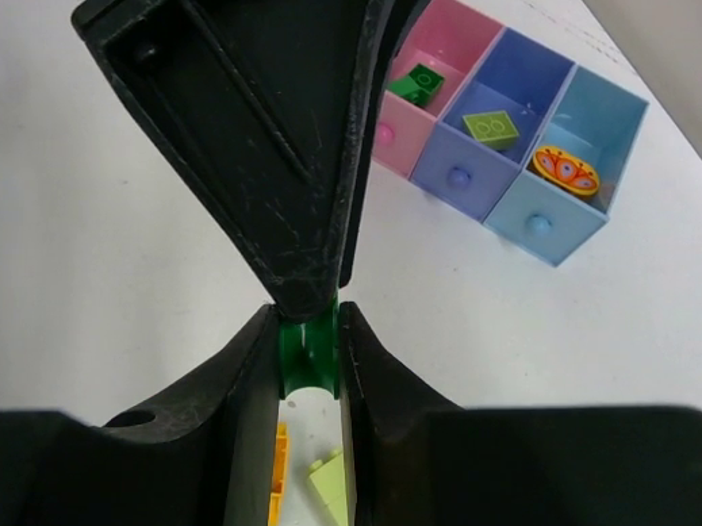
Question: Distance of pixel <602, 253> from the lens?
Answer: 48.4 cm

Question: Need the farther of pixel <298, 56> and pixel <432, 233> from the camera.
Answer: pixel <432, 233>

Question: How far back is pixel <633, 337> relative to pixel <199, 402>, as seen by the camera?
Answer: 36.5 cm

Question: Can you tell how far pixel <465, 180> is from the camera?
Answer: 43.9 cm

Question: what is distance between pixel <199, 402> and pixel <602, 253>
Answer: 47.3 cm

Question: What's the camera's distance to pixel <16, 88>?
Answer: 44.6 cm

